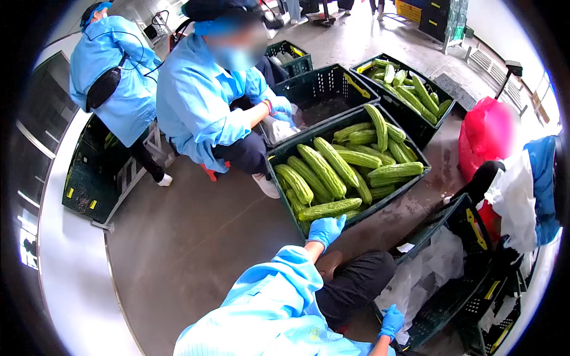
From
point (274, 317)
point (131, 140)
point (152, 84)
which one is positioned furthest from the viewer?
point (131, 140)

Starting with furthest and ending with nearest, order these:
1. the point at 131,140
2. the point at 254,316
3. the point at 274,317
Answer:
the point at 131,140, the point at 274,317, the point at 254,316

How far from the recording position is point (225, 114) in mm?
531

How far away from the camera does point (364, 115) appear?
0.757m

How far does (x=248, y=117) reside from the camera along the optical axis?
573 millimetres

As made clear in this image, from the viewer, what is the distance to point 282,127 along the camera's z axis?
2.974ft

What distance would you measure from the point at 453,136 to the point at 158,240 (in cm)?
228.4

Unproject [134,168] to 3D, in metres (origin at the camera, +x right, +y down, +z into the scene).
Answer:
(-1.454, -0.111, 1.258)

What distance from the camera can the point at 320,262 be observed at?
75.7 centimetres

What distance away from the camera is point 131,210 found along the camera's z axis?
1.234 meters

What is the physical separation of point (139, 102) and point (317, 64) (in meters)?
1.431

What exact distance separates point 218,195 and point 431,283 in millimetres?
1325

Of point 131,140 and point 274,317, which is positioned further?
point 131,140

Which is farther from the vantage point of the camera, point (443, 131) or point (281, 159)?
point (443, 131)

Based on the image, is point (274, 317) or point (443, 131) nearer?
point (274, 317)

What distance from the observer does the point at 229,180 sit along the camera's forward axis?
1.094 m

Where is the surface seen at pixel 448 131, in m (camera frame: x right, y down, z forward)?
(1.133, -0.350, 0.896)

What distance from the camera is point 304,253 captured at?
41.0cm

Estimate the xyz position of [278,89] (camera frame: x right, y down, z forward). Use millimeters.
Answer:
(-60, -524, 964)

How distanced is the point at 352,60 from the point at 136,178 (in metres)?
2.235

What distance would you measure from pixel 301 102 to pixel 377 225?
83.1cm

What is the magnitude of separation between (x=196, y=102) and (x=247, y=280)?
1.558 ft

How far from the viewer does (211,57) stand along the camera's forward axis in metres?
0.444
